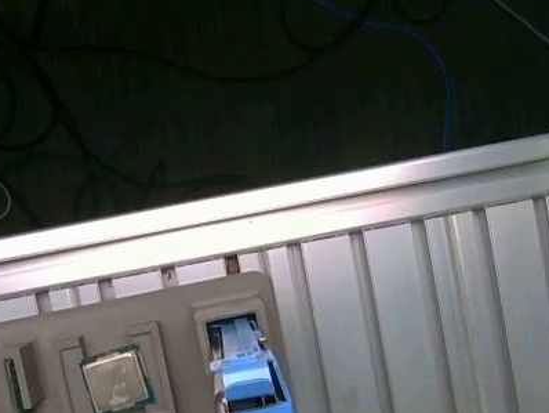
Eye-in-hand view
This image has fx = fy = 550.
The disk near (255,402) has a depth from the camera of 18.4 cm.
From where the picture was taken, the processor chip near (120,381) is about 30.6 cm away.
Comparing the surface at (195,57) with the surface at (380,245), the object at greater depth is the surface at (195,57).
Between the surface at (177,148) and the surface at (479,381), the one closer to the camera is the surface at (479,381).
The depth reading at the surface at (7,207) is 110.3 cm.
